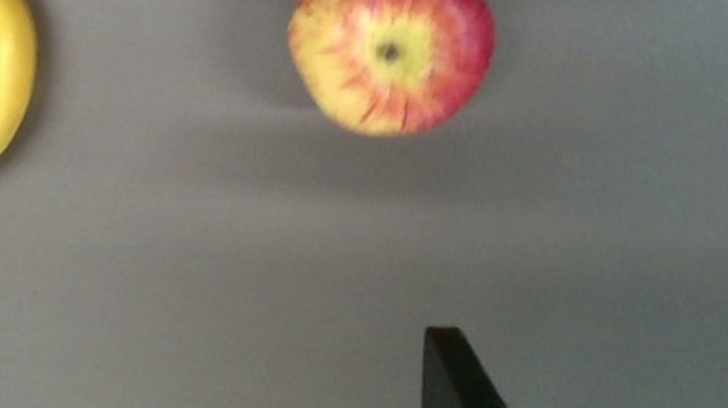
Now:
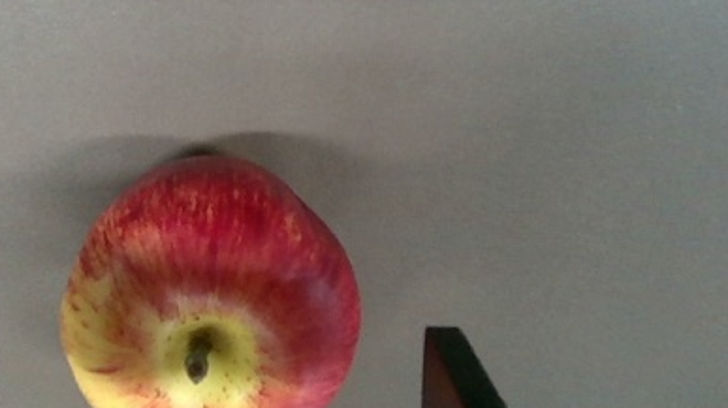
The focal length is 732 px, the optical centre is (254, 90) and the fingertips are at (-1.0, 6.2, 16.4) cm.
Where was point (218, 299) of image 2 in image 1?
[410, 5]
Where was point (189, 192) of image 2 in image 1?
out of view
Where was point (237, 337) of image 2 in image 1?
[418, 37]
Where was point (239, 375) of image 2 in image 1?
[416, 64]
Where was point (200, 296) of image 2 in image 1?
[399, 2]
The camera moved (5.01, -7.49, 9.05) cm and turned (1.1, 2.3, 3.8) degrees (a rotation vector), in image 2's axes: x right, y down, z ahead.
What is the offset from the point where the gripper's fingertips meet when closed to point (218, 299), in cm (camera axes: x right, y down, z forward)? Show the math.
Match in image 1: (410, 5)
Lens distortion: small
With the camera's turn undone = (410, 5) rotated by (-1.1, -2.3, -3.8) degrees = (374, 11)
Disparity in y = 11 - 299 = -288 px
Pixels from centre = 11 - 90 = -79 px
Depth = (focal length * move down - pixels from centre * move ahead) / disparity = (732 * (-7.49) - (-79) * 9.05) / (-288) = (-5482.68 - (-714.95)) / (-288) = -4767.73 / (-288) = 16.6 cm
Right of the camera = (x - centre x) * depth / focal length = (218 - 254) * 16.6 / 732 = -0.8 cm
Down from the camera = (y - centre y) * depth / focal length = (299 - 90) * 16.6 / 732 = 4.7 cm
Offset = (right, down, depth) - fingertips = (-0.8, 4.7, 16.6) - (-1.0, 6.2, 16.4) = (0.2, -1.5, 0.2) cm
Would closing now pinch that exact spot? maybe
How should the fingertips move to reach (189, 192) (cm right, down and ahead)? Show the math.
Match in image 1: out of view, so can't triangulate
Estimated depth: about 17.7 cm
Right of the camera = (x - centre x) * depth / focal length = (189 - 254) * 17.7 / 732 = -1.6 cm
Down from the camera = (y - centre y) * depth / focal length = (192 - 90) * 17.7 / 732 = 2.5 cm
Offset = (right, down, depth) - fingertips = (-1.6, 2.5, 17.7) - (-1.0, 6.2, 16.4) = (-0.6, -3.7, 1.3) cm
Would closing now pinch that exact spot? no
